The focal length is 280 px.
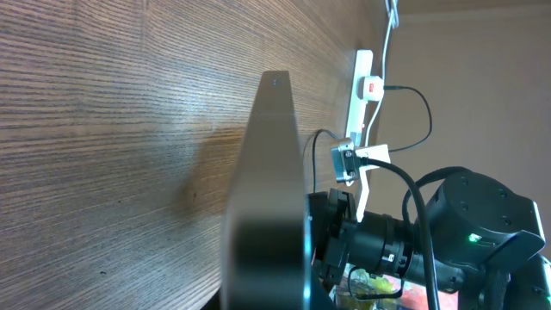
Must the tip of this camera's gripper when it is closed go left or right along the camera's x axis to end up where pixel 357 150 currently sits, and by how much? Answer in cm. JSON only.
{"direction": "right", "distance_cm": 8.0}

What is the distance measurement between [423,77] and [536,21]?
293mm

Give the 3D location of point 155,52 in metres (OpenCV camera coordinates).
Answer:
(-0.077, -0.066, 0.177)

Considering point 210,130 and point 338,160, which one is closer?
point 210,130

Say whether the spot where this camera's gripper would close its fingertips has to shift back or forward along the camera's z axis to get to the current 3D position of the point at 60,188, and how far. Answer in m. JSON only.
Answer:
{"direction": "forward", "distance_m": 0.047}

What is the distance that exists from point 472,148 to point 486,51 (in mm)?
283

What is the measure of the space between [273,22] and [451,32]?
0.788m

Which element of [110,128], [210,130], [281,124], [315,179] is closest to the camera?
[281,124]

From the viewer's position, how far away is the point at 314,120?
43.0 cm

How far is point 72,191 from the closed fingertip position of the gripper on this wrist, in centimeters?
12.0

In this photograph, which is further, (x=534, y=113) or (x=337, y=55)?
(x=534, y=113)

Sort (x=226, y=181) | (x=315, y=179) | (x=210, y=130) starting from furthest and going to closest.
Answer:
(x=315, y=179), (x=226, y=181), (x=210, y=130)

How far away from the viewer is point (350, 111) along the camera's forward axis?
59.1cm

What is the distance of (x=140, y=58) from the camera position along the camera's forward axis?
16.9cm

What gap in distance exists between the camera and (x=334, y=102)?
1.637 ft

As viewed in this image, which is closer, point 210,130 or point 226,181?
point 210,130

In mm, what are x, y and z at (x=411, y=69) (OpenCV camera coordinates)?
(431, -276, 883)

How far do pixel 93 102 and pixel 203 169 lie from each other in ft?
0.326

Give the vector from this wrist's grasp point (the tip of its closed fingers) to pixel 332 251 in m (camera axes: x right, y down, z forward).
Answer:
(0.053, 0.054, 0.160)

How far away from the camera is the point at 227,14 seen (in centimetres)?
22.9

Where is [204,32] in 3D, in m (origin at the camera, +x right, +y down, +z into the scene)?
(-0.054, -0.094, 0.211)

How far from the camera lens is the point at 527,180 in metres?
0.790

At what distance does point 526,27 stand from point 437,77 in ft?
0.774

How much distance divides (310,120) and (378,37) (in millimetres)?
468

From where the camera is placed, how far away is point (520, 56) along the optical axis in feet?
2.506

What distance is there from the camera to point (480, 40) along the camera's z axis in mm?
798

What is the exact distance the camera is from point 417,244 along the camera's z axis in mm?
254
